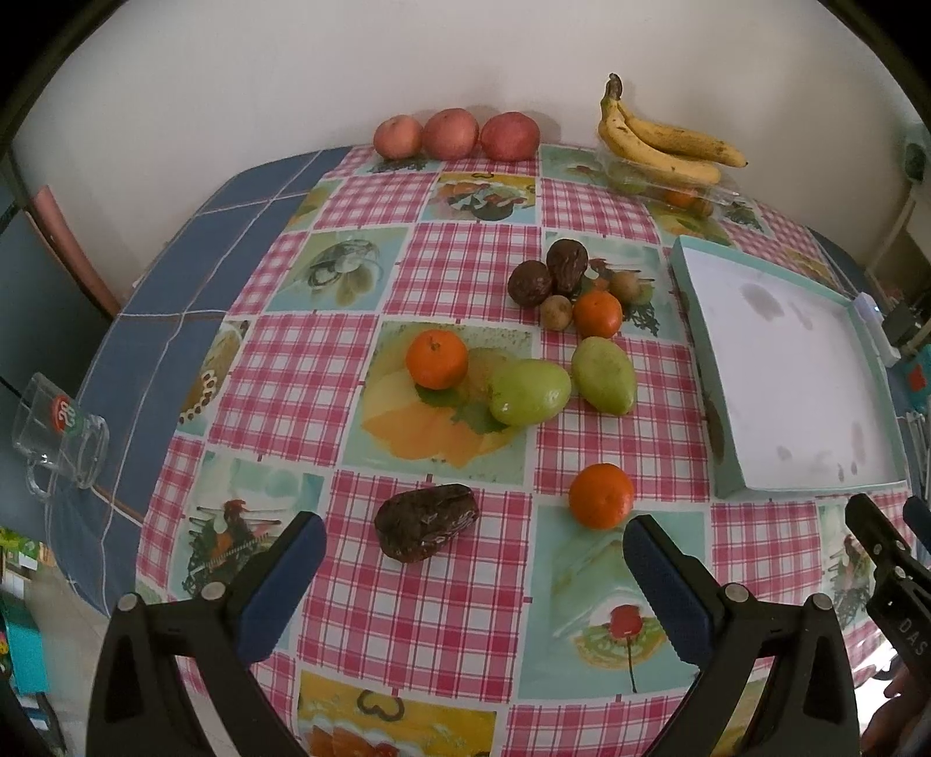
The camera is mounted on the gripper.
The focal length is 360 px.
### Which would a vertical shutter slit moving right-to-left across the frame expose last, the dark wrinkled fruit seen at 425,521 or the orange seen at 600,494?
the dark wrinkled fruit

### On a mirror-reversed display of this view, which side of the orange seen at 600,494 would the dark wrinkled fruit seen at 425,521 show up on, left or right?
right

